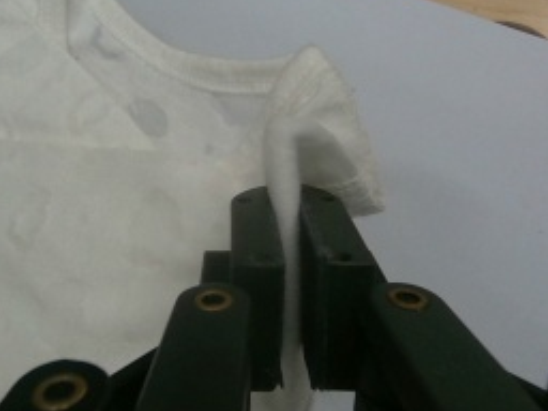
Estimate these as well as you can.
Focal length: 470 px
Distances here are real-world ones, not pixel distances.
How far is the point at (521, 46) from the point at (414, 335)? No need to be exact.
roughly 25cm
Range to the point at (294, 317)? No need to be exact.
roughly 9cm
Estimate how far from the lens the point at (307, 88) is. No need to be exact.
roughly 13cm
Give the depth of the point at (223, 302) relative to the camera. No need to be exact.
roughly 7cm
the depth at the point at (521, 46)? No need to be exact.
roughly 26cm
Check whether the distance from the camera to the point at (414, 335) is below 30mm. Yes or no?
no
